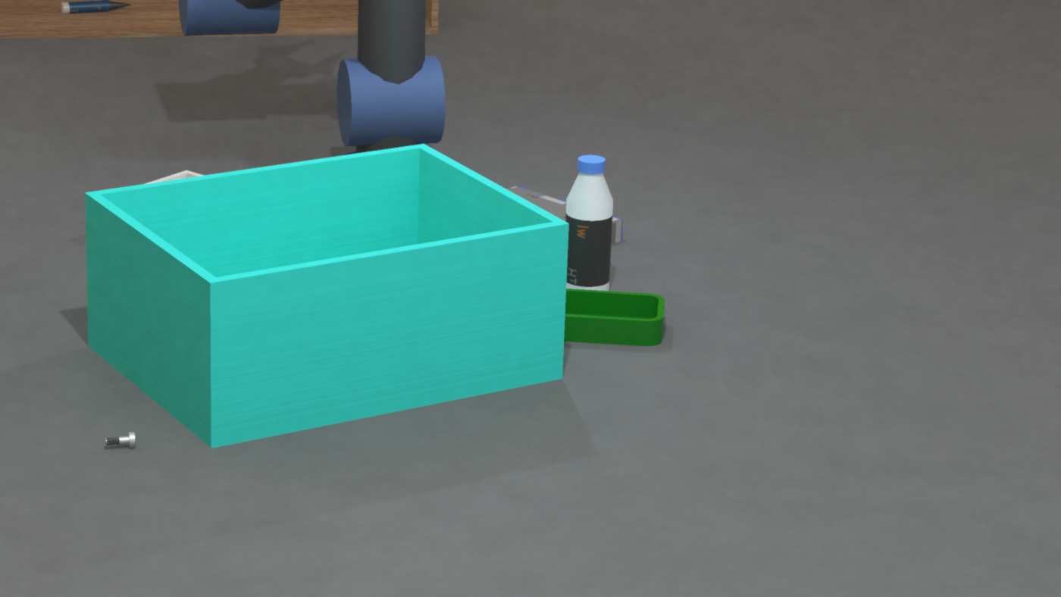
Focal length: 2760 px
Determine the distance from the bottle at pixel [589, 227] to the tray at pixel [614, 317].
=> ~15 cm.
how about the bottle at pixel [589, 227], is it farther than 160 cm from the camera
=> Yes.
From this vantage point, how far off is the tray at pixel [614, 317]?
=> ~296 cm.
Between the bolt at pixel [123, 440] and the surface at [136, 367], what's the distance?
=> ~16 cm.
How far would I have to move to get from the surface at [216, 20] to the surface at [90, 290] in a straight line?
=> ~66 cm.
